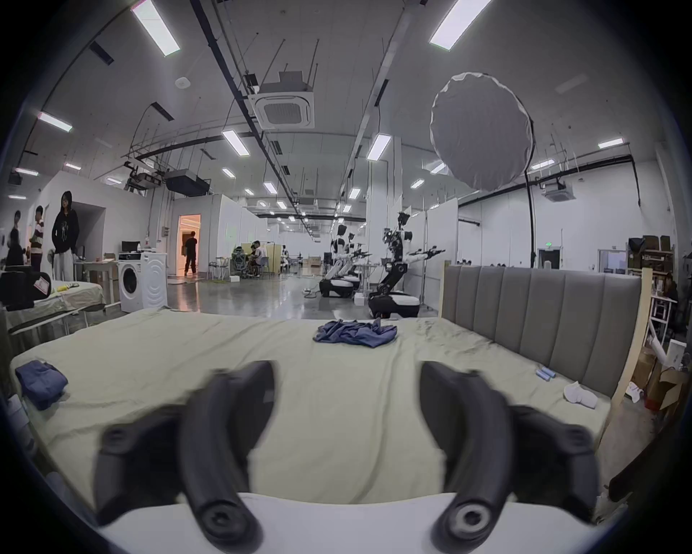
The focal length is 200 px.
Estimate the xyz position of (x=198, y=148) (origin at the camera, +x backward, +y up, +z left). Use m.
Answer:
(-5.157, 4.644, 5.294)

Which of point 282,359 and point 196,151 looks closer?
point 282,359

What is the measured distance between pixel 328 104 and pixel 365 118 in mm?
1456

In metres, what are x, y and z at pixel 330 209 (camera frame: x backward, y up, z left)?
(-8.127, 2.780, 0.619)

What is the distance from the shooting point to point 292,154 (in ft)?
22.49

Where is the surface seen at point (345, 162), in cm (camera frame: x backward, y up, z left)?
(-708.2, 441.7, 2.4)

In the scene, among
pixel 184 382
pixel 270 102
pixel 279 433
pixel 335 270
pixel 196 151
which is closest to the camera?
pixel 279 433

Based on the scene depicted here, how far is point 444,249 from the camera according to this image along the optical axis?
2.88 m

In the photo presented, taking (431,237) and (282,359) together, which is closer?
(282,359)

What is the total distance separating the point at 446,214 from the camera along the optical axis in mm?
2807

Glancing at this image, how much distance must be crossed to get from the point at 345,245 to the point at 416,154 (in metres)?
5.24

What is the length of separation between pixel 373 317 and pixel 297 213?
6077 millimetres

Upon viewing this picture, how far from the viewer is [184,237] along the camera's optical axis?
614.7 centimetres

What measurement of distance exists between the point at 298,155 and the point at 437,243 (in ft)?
21.42

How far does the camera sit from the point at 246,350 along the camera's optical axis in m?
0.66

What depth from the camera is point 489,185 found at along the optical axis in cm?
107.1

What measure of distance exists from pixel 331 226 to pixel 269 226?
246.7cm

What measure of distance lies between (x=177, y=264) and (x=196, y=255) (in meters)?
0.87

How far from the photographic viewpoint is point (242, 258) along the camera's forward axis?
6388 mm

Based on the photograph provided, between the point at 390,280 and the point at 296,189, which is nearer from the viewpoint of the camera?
the point at 390,280

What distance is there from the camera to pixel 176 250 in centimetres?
584.4

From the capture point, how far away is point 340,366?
609 millimetres

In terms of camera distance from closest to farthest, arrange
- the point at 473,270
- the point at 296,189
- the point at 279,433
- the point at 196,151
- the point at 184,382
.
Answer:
the point at 279,433 < the point at 184,382 < the point at 473,270 < the point at 196,151 < the point at 296,189
